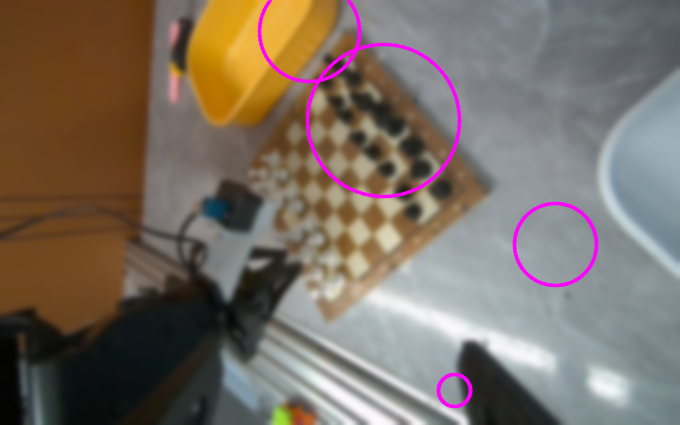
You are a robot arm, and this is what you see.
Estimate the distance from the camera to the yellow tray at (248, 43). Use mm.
446 mm.
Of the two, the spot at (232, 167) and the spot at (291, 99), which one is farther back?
The spot at (232, 167).
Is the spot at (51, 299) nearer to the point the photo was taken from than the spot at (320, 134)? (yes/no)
No.
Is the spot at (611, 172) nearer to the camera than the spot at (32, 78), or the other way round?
The spot at (611, 172).
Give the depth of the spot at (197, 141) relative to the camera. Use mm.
541 mm.
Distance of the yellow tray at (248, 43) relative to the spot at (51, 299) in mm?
670 mm.
